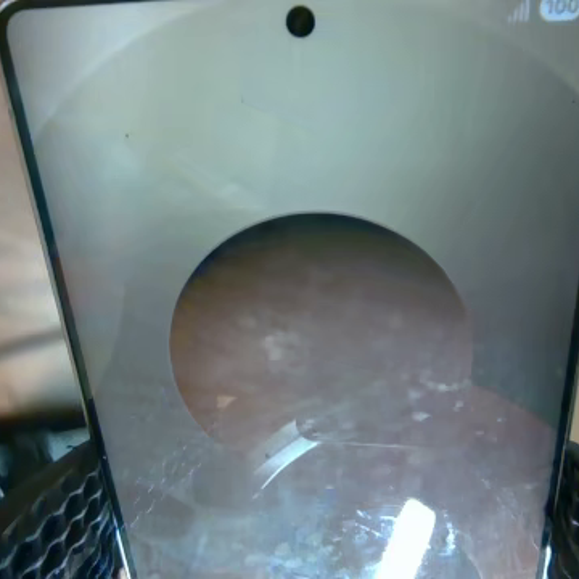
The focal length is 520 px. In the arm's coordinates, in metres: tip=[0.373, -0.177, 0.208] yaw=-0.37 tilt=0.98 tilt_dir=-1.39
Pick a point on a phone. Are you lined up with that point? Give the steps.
Phone: at (319, 163)
Going straight down, the gripper lands at: (315, 475)
Gap right in the picture ~ 0.026 m
Gap up in the picture ~ 0.039 m
Picture right, in the arm's axes = (cos(yaw), sin(yaw)) = (cos(-0.37), sin(-0.37)) = (0.932, -0.362)
Picture up, in the arm's axes = (-sin(yaw), cos(yaw)) = (0.362, 0.932)
Move = gap right * picture right + gap up * picture up = 0.026 * (0.932, -0.362) + 0.039 * (0.362, 0.932) = (0.038, 0.027) m
Goal = tip + move = (0.373, -0.177) + (0.038, 0.027) = (0.411, -0.150) m
Distance to move = sqrt(0.038**2 + 0.027**2) = 0.047 m
Lined up (within 0.02 m)? 0.047 >= 0.02, so no
